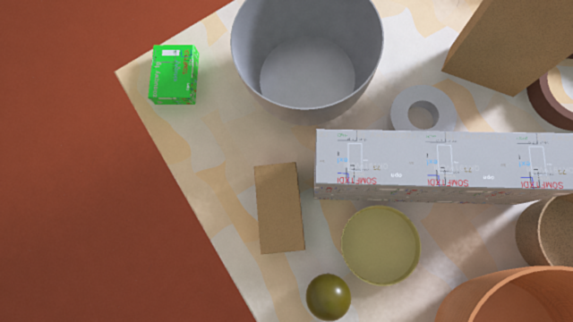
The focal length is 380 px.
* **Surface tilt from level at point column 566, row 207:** 0 degrees
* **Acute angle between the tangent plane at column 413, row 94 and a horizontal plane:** 0 degrees
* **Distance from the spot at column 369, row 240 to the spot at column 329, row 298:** 7.8 centimetres
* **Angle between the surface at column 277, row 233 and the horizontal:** 0 degrees
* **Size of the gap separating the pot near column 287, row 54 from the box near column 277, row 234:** 3.8 centimetres
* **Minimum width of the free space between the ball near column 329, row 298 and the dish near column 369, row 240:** 1.2 centimetres
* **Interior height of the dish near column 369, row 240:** 1.1 centimetres
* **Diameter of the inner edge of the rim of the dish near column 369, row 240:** 7.5 centimetres
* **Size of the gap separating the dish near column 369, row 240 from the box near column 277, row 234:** 3.5 centimetres
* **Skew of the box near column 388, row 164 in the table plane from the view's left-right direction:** 2 degrees
